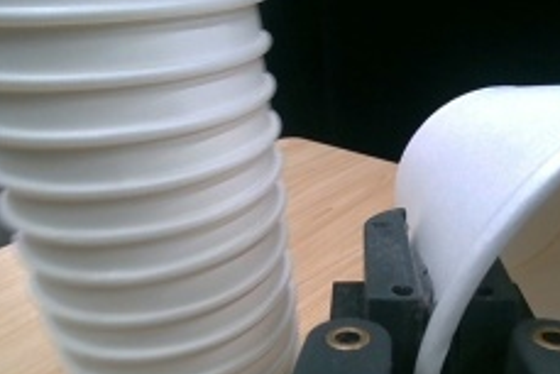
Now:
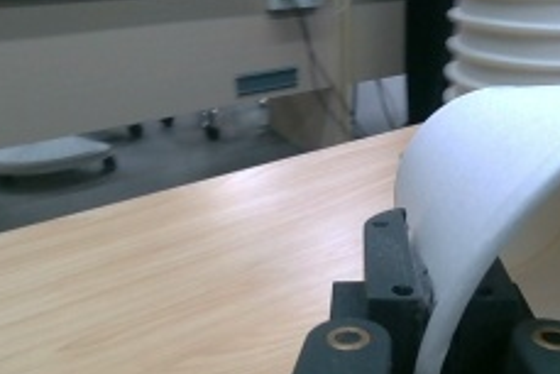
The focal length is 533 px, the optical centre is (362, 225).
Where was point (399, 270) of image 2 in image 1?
on the gripper
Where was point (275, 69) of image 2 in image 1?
hidden
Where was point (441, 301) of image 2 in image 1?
moved
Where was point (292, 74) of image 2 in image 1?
hidden
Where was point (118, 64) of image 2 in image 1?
out of view
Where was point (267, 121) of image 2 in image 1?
hidden
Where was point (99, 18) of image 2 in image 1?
out of view
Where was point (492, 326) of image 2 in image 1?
on the gripper
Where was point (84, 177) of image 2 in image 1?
out of view
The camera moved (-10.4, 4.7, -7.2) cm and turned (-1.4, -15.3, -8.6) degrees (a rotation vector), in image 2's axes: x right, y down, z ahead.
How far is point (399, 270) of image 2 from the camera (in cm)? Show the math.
Match in image 1: it moves with the camera, so can't triangulate
Depth by eye ~ 8.9 cm
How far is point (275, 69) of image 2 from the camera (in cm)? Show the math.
Match in image 1: hidden, so can't triangulate
Depth by eye ~ 162.6 cm
